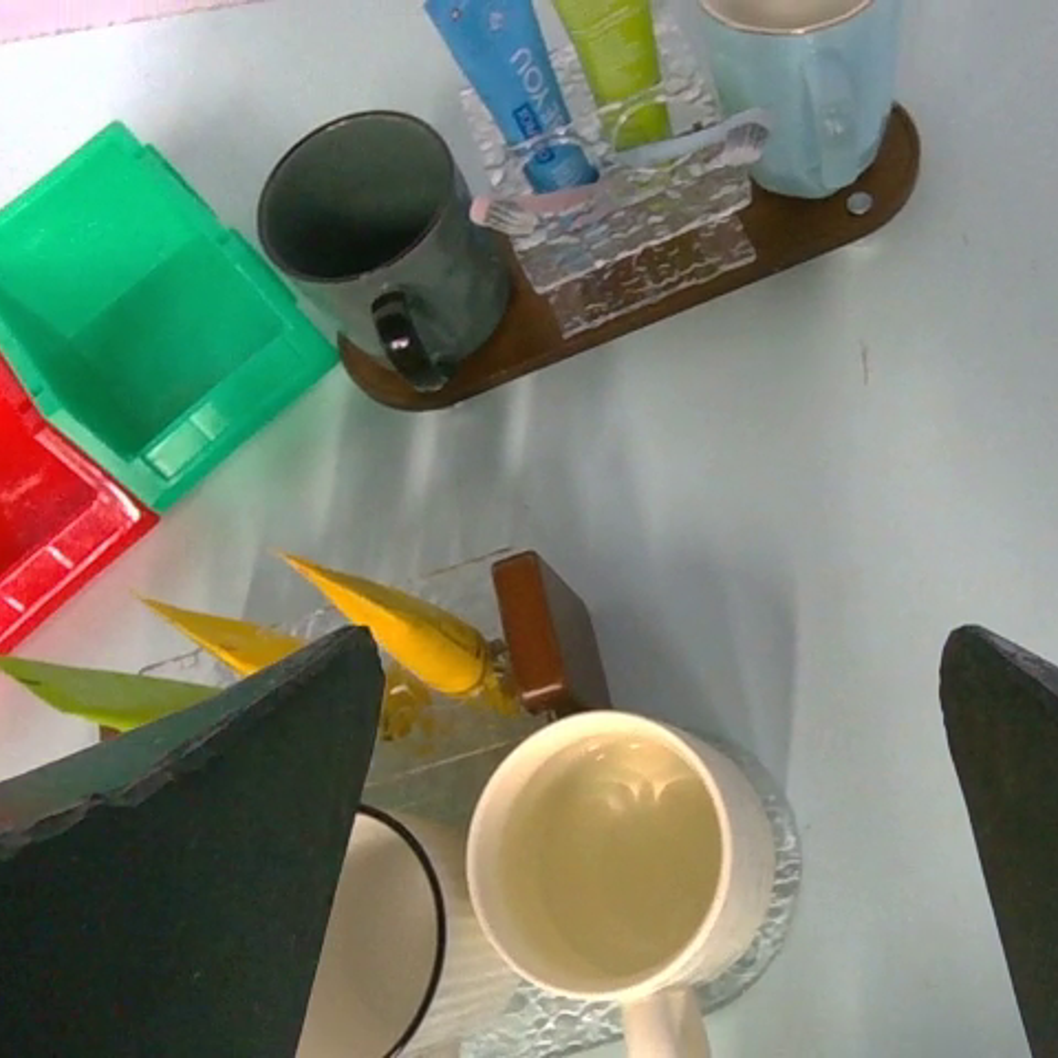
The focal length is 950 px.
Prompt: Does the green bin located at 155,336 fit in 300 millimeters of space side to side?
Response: Yes

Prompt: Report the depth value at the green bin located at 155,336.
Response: 21.3 inches

